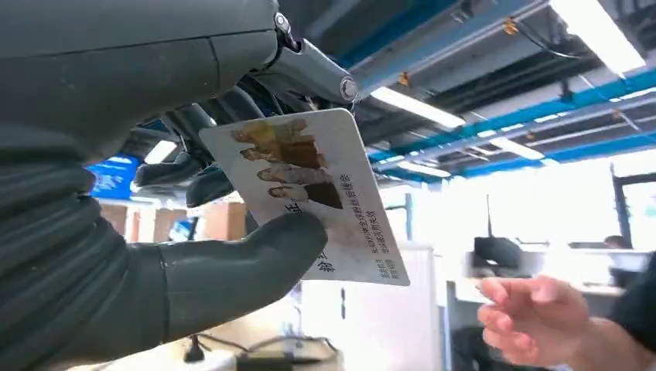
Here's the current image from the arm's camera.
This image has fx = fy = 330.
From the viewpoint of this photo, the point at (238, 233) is 87.2cm away.
